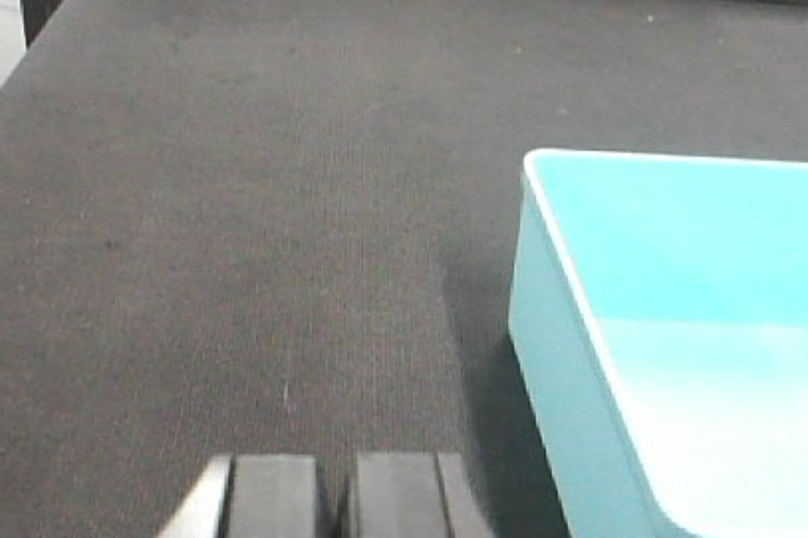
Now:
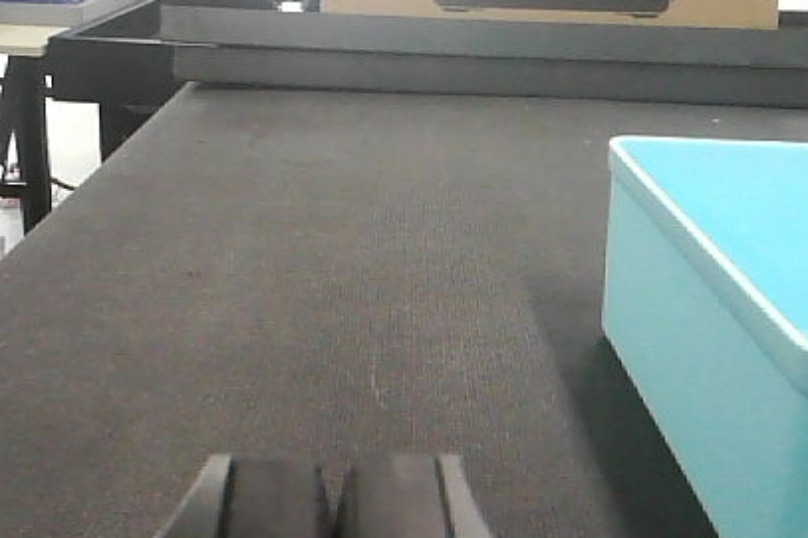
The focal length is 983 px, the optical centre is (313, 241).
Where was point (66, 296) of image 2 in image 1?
out of view
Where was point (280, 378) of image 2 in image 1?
[196, 390]
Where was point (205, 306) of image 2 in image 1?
[124, 289]
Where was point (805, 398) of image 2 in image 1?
out of view
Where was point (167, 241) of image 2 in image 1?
[86, 193]
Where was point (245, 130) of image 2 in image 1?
[168, 25]
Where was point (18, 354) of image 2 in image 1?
out of view
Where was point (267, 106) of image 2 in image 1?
out of view
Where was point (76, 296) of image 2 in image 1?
out of view
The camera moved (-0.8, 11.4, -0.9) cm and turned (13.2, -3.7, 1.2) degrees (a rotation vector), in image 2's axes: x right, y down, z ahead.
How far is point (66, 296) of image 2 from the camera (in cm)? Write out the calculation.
Same point in image 1: out of view, so can't triangulate
Depth ≈ 53.7 cm
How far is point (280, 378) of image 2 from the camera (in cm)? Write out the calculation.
Same point in image 1: (196, 390)
Lens distortion: small
With the camera's turn undone = (196, 390) rotated by (-13.2, 3.7, -1.2) degrees = (261, 635)
Disparity in y = 635 - 378 = 257 px
Pixels from centre = 635 - 241 = 394 px
Depth = (focal length × move down - pixels from centre × move ahead) / disparity = (983 × 11.4 - 394 × (-0.9)) / 257 = (11206.2 - (-354.6)) / 257 = 11560.8 / 257 = 45.0 cm
